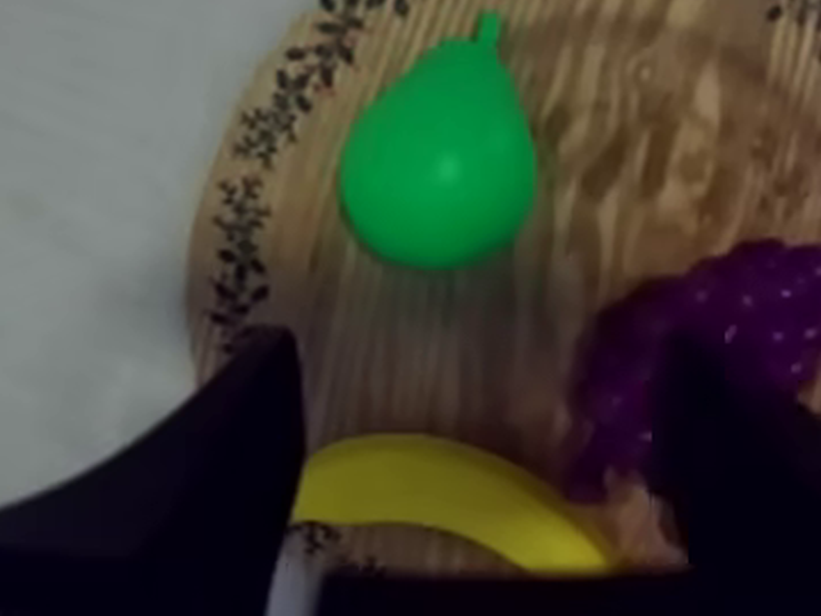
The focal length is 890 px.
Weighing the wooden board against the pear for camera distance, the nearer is the pear.
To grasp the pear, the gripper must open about 3 inches.
